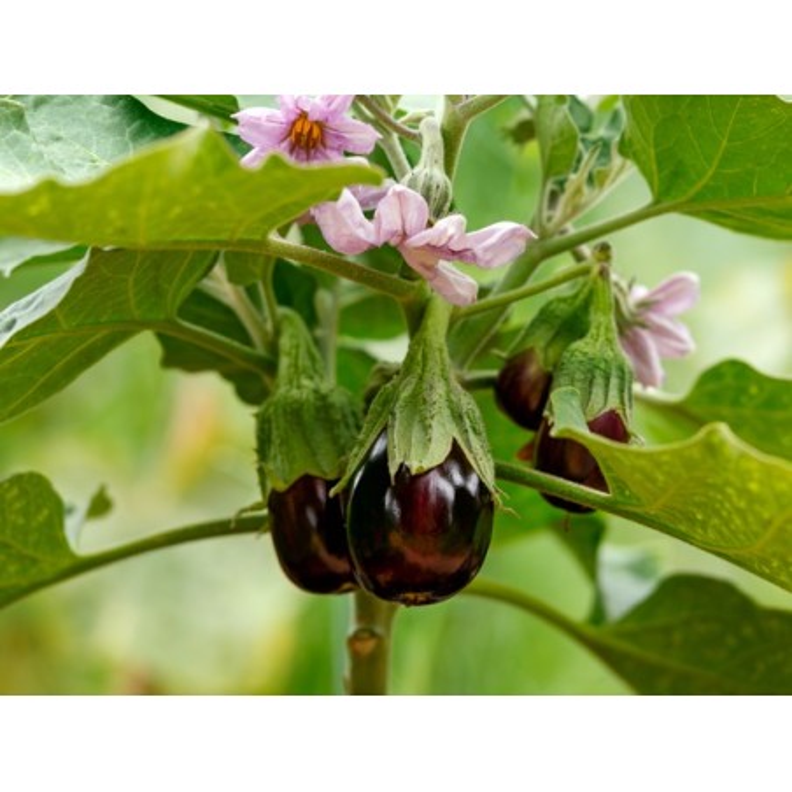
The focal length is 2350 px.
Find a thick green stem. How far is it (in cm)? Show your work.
Position in the image: (523, 274)
Opposite edges: (451, 344), (668, 204)
Apparent size = sqrt((668 - 451)**2 + (344 - 204)**2) = 258 px
Actual size ~ 10.0 cm
Distance from the camera = focal length * actual size / apparent size = 2350 * 10.0 / 258 = 91.1 cm
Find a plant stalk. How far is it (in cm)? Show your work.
Position in the image: (368, 645)
Opposite edges: (367, 694), (372, 596)
Apparent size = sqrt((372 - 367)**2 + (694 - 596)**2) = 98 px
Actual size ~ 3.9 cm
Distance from the camera = focal length * actual size / apparent size = 2350 * 3.9 / 98 = 93.5 cm
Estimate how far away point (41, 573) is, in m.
0.978
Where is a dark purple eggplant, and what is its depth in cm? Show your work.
Position in the image: (417, 528)
Opposite edges: (396, 601), (454, 444)
Apparent size = sqrt((454 - 396)**2 + (601 - 444)**2) = 167 px
Actual size ~ 5.7 cm
Distance from the camera = focal length * actual size / apparent size = 2350 * 5.7 / 167 = 80.2 cm
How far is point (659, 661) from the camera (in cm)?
107.4
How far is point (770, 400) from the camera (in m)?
1.014
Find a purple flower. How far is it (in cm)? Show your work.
Position in the image: (421, 239)
Opposite edges: (314, 212), (512, 260)
Apparent size = sqrt((512 - 314)**2 + (260 - 212)**2) = 204 px
Actual size ~ 6.9 cm
Distance from the camera = focal length * actual size / apparent size = 2350 * 6.9 / 204 = 79.5 cm
